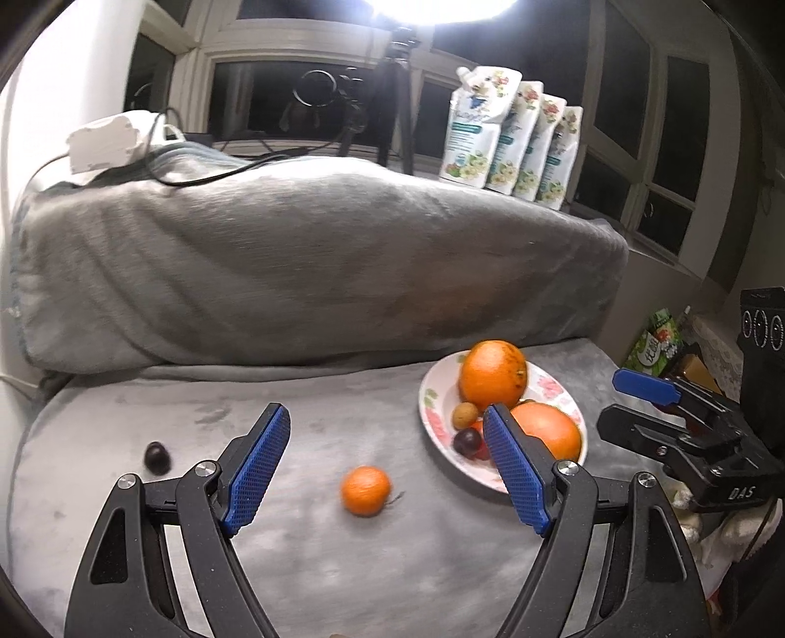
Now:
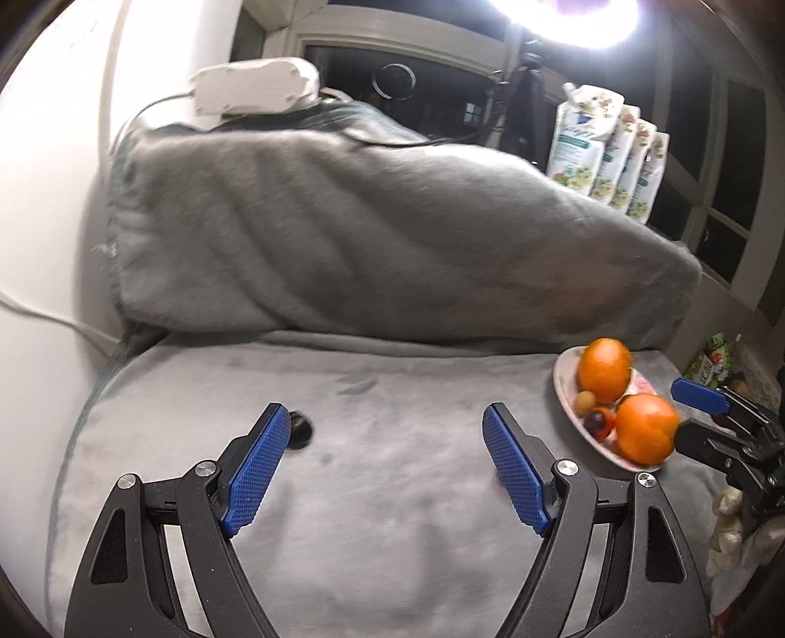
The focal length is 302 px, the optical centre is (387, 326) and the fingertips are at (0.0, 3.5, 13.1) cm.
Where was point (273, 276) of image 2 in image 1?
[136, 318]
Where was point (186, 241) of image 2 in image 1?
[69, 295]
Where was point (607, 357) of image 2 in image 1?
[488, 363]
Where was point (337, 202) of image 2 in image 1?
[164, 247]
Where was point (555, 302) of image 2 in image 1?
[417, 308]
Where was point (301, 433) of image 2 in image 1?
[159, 462]
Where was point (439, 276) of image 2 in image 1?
[269, 301]
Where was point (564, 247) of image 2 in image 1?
[415, 247]
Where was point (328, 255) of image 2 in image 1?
[167, 296]
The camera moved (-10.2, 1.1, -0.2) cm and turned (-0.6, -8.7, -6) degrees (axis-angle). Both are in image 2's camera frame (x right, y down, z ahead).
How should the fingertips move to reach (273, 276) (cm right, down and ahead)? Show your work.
Same point in image 1: (136, 318)
Lens distortion: too large to triangulate
Depth ≈ 24.7 cm
Right of the camera ≈ -9.9 cm
Down from the camera ≈ -4.4 cm
From the fingertips = (right, down, depth) − fingertips = (-9.9, -4.4, 24.7) − (0.0, 3.5, 13.1) = (-9.9, -7.9, 11.6) cm
If I closed now, would that point be between the fingertips? no
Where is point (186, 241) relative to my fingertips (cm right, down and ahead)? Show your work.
Same point in image 1: (69, 295)
Lens distortion: too large to triangulate
Depth ≈ 21.0 cm
Right of the camera ≈ -17.2 cm
Down from the camera ≈ -7.3 cm
From the fingertips = (right, down, depth) − fingertips = (-17.2, -7.3, 21.0) − (0.0, 3.5, 13.1) = (-17.2, -10.8, 7.9) cm
If I closed now, would that point be between the fingertips? no
